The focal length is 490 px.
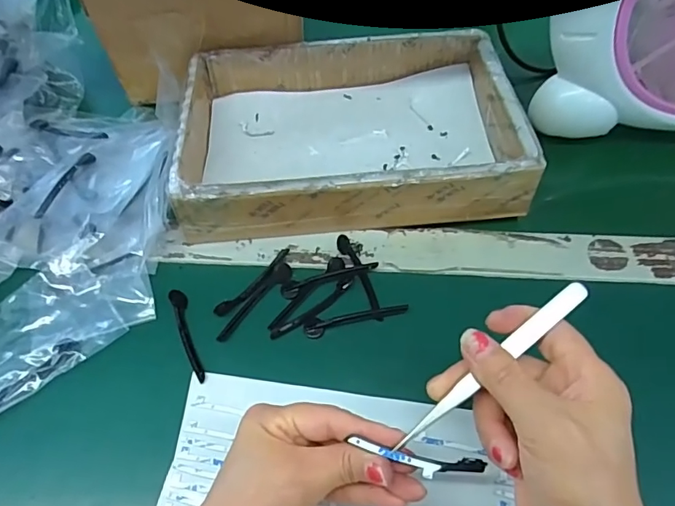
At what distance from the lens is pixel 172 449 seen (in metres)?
0.304

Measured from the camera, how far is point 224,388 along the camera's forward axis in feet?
1.067

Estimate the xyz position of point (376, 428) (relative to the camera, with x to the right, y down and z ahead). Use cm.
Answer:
(1.9, 8.8, 24.6)

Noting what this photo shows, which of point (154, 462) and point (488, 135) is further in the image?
point (488, 135)

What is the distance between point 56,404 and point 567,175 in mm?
479

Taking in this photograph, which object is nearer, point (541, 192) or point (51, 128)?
point (51, 128)

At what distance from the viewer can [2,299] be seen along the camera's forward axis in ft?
1.201

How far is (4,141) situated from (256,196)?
0.819 ft

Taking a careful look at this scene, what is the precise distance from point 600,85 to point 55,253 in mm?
453

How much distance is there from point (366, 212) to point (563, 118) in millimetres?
197

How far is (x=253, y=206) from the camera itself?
354 mm

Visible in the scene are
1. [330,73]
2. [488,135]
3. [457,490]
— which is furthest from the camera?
[330,73]

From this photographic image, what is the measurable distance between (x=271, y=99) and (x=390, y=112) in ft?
0.377

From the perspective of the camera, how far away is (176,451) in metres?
0.304

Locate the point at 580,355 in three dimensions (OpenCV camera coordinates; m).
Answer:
(0.116, 0.049, 0.237)

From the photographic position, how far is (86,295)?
0.364 m

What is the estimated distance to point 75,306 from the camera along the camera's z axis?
360mm

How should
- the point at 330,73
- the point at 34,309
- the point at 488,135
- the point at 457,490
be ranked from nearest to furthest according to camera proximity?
the point at 457,490 < the point at 34,309 < the point at 488,135 < the point at 330,73

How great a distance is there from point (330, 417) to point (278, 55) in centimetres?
33.5

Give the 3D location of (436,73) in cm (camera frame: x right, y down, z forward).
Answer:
(9.3, -16.8, 46.0)

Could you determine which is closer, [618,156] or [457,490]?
[457,490]

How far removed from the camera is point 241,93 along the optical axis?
1.539ft

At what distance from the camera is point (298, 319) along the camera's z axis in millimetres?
349
